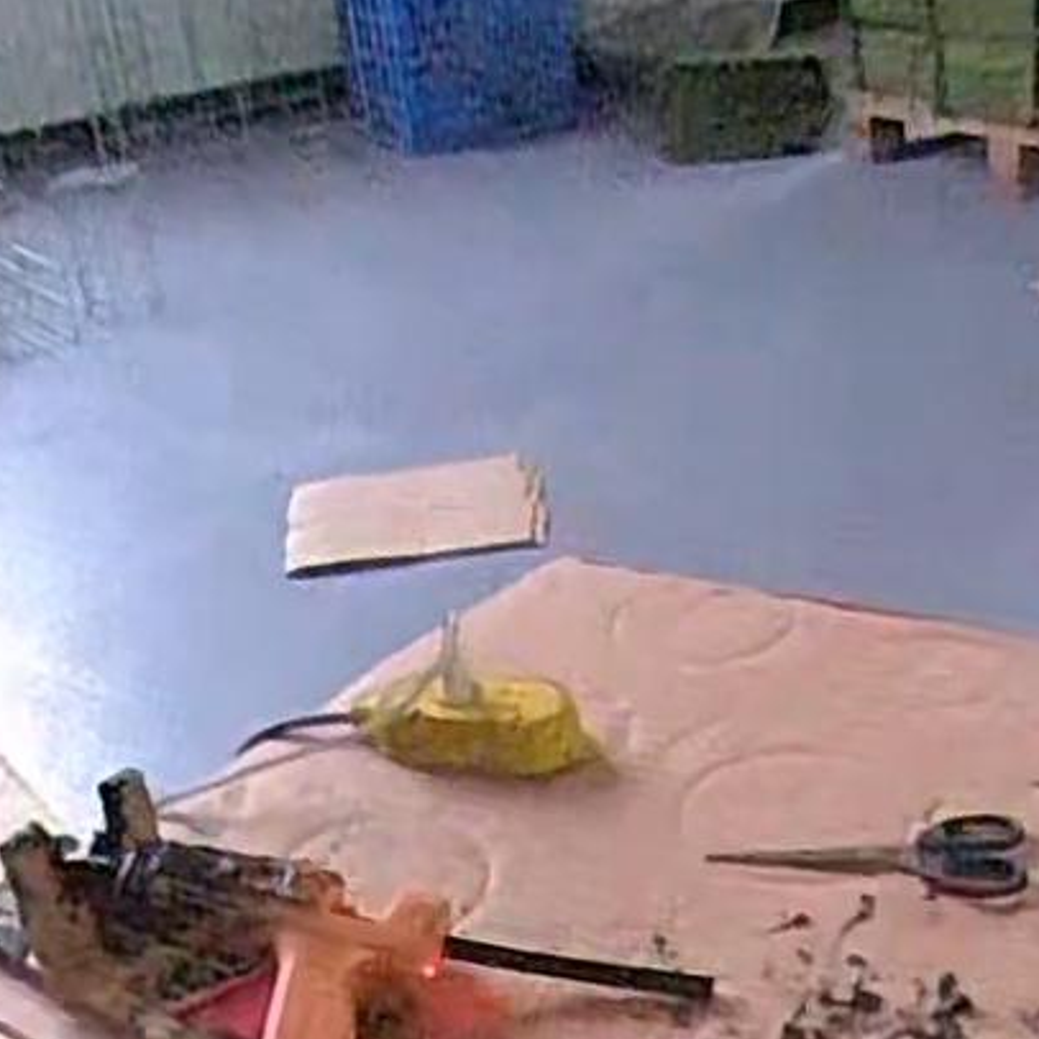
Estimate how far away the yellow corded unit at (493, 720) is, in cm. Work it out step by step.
Edges: (354, 721), (595, 737)
Physical size ≈ 13.9 cm
Size in the image = sqrt((595 - 354)^2 + (737 - 721)^2) = 242 px
Focal length ≈ 1630 px
Depth = focal length * physical size / size in the image = 1630 * 13.9 / 242 = 93.6 cm
